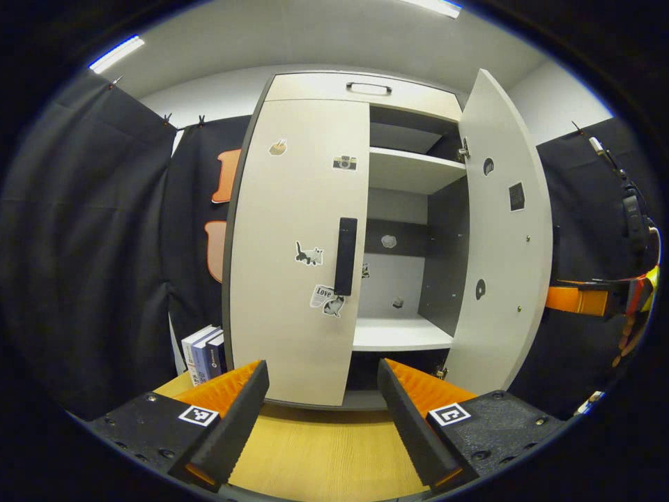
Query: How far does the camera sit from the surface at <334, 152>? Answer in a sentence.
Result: Relative to the camera, the surface at <334, 152> sits at a depth of 0.406m.
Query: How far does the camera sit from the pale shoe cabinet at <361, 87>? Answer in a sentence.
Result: Relative to the camera, the pale shoe cabinet at <361, 87> sits at a depth of 0.414m.
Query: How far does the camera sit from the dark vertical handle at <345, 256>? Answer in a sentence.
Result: Relative to the camera, the dark vertical handle at <345, 256> sits at a depth of 0.367m.
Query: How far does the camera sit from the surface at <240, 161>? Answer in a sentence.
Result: Relative to the camera, the surface at <240, 161> sits at a depth of 0.400m.
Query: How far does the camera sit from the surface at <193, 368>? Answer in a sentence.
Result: Relative to the camera, the surface at <193, 368> sits at a depth of 0.421m.
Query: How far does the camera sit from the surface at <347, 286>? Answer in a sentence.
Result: Relative to the camera, the surface at <347, 286> sits at a depth of 0.368m.
